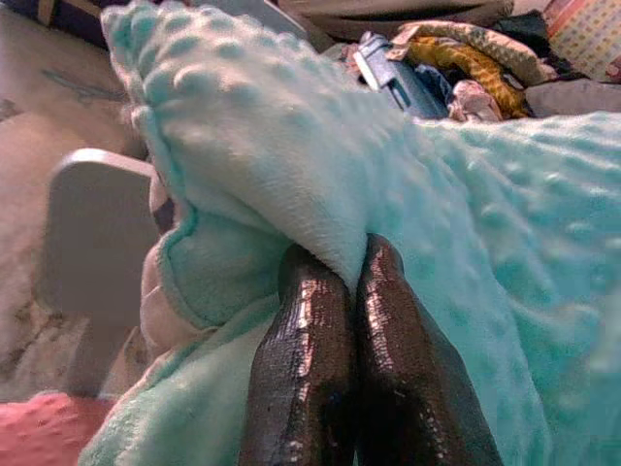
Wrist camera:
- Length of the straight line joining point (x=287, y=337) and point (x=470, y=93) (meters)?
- 0.984m
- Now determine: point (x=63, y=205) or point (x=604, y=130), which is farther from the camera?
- point (x=63, y=205)
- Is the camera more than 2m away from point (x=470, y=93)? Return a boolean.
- false
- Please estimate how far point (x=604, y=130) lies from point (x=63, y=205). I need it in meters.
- 0.391m
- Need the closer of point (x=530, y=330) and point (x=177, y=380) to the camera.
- point (x=177, y=380)
